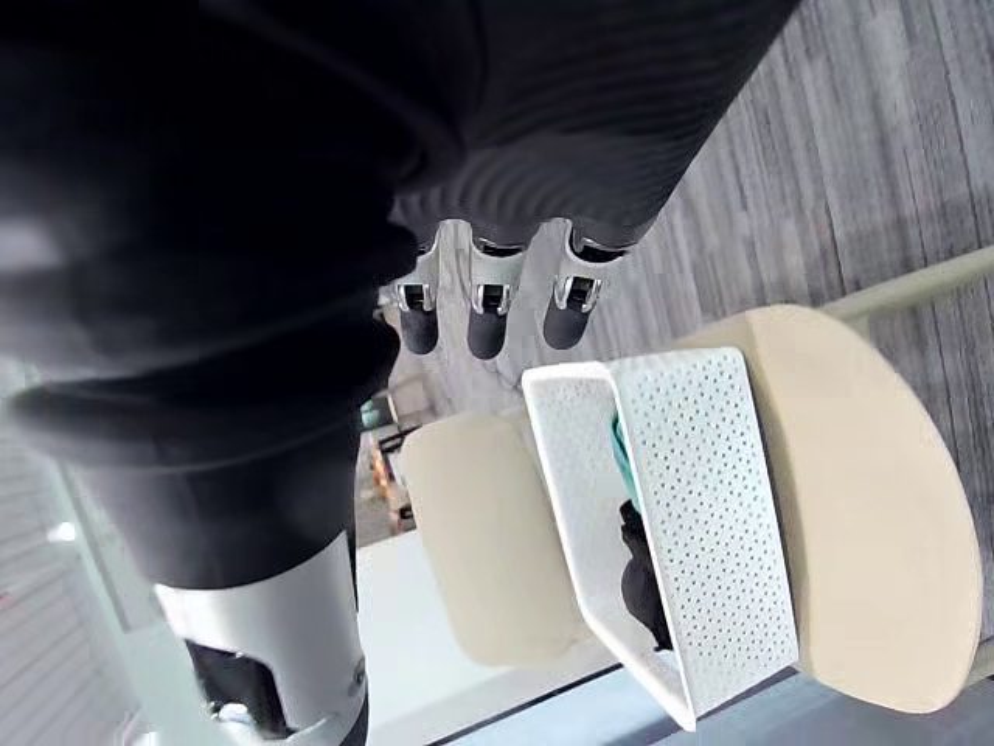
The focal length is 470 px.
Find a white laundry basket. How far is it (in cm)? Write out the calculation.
Pixel: (685, 411)
Endpoints: (630, 359), (708, 709)
Size in pixels = √((708 - 630)² + (709 - 359)²) = 359 px
Real size ≈ 34.1 cm
Distance from the camera = focal length × real size / size in pixels = 470 × 34.1 / 359 = 44.6 cm
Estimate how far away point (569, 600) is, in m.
0.68
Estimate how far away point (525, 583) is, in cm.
69.7
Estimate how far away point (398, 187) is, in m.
0.06
